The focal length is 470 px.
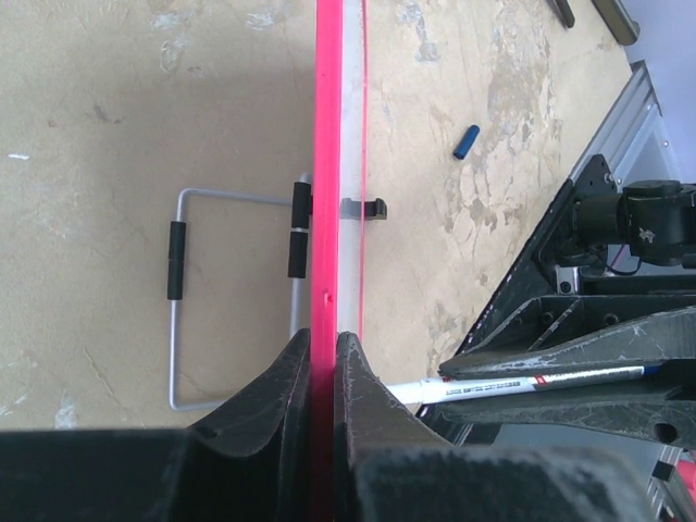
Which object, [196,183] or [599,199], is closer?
[196,183]

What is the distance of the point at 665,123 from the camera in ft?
2.404

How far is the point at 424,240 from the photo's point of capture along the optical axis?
453 mm

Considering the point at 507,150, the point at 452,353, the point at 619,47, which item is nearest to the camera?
the point at 452,353

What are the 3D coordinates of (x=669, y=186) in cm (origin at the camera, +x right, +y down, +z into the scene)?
(32.9, -7.6, 47.2)

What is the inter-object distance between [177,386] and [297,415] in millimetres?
269

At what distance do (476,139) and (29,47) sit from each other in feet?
1.276

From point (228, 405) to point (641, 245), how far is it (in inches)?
20.89

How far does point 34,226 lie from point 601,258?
611mm

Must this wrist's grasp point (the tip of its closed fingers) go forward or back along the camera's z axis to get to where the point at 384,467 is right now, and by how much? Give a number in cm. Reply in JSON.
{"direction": "back", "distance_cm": 11.6}

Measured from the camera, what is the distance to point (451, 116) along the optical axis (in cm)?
47.0

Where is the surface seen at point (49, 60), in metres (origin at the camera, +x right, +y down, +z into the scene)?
(-0.176, -0.118, 0.275)

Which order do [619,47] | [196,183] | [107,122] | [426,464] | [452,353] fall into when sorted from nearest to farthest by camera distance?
1. [426,464]
2. [107,122]
3. [196,183]
4. [452,353]
5. [619,47]

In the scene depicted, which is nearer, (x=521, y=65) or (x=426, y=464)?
(x=426, y=464)

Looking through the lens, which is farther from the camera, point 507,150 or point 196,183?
point 507,150

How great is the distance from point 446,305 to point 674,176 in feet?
1.833

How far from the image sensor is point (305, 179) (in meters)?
0.375

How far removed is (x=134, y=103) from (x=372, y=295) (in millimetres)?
238

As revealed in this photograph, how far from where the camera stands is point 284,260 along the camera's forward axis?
367mm

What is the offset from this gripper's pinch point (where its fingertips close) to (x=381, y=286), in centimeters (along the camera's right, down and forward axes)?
(3.7, -0.2, 27.7)

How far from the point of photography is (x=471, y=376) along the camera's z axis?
18.0 cm

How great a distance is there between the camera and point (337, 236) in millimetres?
111

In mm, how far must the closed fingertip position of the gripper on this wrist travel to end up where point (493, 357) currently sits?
81

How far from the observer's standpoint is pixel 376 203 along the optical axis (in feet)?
1.327

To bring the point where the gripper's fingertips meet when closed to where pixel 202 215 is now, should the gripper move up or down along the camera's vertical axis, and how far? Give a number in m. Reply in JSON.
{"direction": "up", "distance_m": 0.057}

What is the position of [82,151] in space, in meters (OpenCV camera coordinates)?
(-0.163, -0.067, 0.286)

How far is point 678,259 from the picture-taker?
18.73 inches
